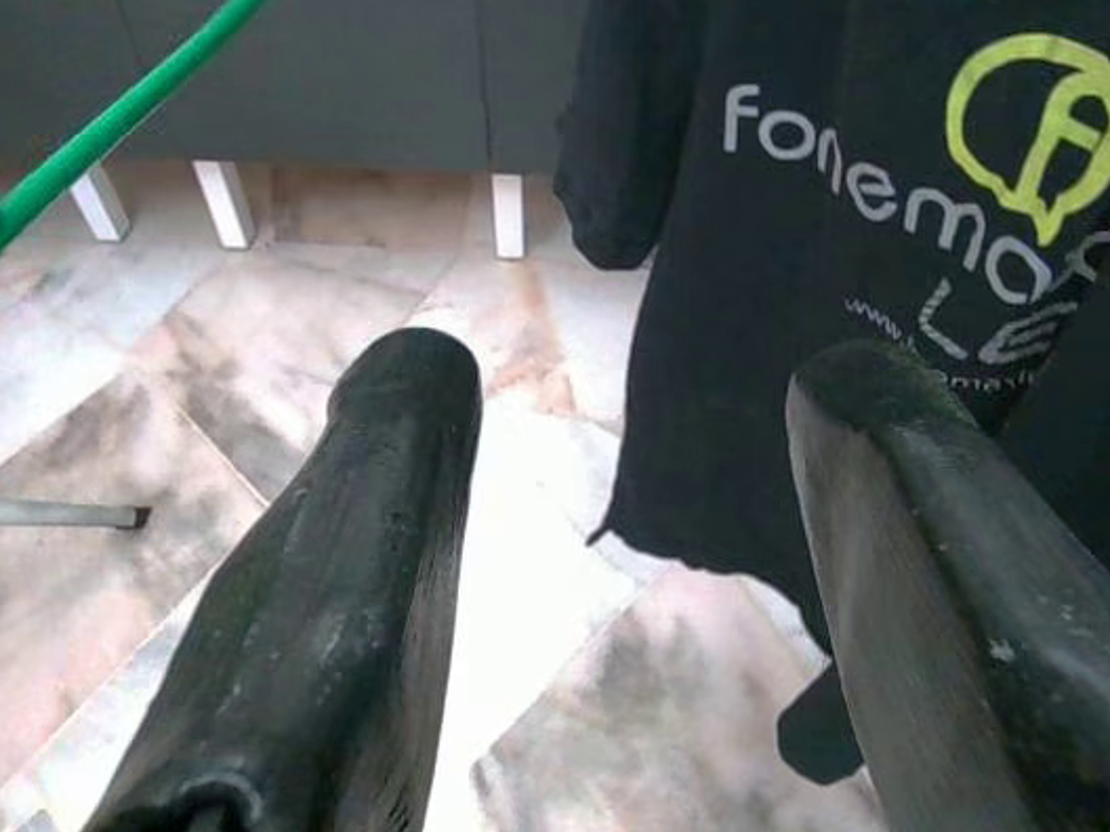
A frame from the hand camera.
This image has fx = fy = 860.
(1) Is the strip of image to the left of the yellow-green logo narrower than the strip to its right?
A: no
B: yes
Solution: A: no
(2) Which half, bottom or top, does the yellow-green logo occupy after the frame is given a three-quarter turn anticlockwise?
A: bottom
B: top
Solution: A: bottom
